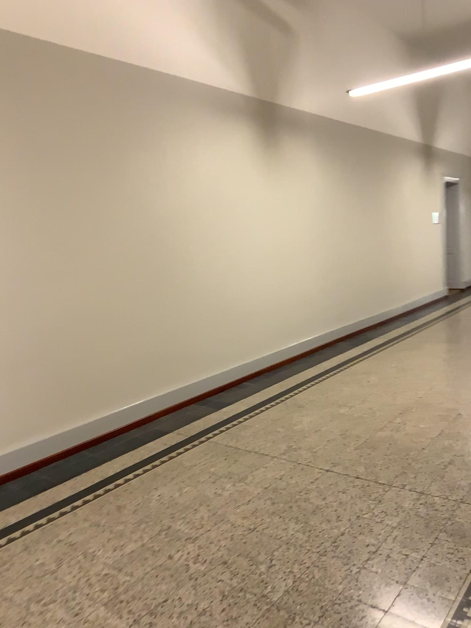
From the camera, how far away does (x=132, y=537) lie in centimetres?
272

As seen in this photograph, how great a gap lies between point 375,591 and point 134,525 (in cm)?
131

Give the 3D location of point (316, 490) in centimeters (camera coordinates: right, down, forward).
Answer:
(47, 104, 307)

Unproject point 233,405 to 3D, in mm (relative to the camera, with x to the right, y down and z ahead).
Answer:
(-31, 841, 4770)

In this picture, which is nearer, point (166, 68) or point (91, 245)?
point (91, 245)

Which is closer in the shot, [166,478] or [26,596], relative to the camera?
[26,596]

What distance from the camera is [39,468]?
366 cm

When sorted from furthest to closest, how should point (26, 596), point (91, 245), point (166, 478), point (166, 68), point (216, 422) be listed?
point (166, 68), point (216, 422), point (91, 245), point (166, 478), point (26, 596)

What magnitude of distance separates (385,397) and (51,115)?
11.6 feet

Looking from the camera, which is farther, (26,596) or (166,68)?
(166,68)

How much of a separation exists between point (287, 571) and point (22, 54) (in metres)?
3.61

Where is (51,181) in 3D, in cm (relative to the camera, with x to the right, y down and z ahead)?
(-134, -94, 380)

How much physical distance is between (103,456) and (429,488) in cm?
222

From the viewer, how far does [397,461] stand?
132 inches

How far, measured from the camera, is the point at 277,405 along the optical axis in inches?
185

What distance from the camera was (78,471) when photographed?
3.58m

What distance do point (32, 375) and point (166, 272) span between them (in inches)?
61.0

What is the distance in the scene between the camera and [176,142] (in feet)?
15.8

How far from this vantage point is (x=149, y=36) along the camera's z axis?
451 cm

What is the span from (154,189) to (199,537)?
9.82ft

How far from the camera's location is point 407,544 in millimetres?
2471

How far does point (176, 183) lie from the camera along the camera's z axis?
4.82 m

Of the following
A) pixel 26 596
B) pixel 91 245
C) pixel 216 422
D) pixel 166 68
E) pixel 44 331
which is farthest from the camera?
pixel 166 68
